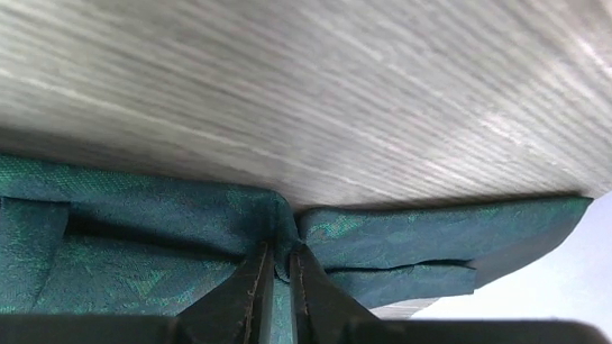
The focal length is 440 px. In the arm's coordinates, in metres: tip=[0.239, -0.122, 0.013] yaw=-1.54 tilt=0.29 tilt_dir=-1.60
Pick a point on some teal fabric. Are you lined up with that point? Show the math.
Teal fabric: pixel (28, 236)
Where the gripper would land: (277, 250)
Gap right in the picture ≈ -0.062 m
Gap up in the picture ≈ 0.041 m
Picture right, in the arm's axes = (cos(yaw), sin(yaw)) = (cos(-1.54), sin(-1.54)) = (0.031, -1.000)
Picture up, in the arm's axes = (-sin(yaw), cos(yaw)) = (1.000, 0.031)
Move = gap right · picture right + gap up · picture up = -0.062 · (0.031, -1.000) + 0.041 · (1.000, 0.031) = (0.039, 0.063) m
Goal = tip + move = (0.239, -0.122) + (0.039, 0.063) = (0.278, -0.059) m
Distance to move = √(0.039² + 0.063²) = 0.074 m
Lined up (within 0.02 m)? 0.074 ≥ 0.02, so no
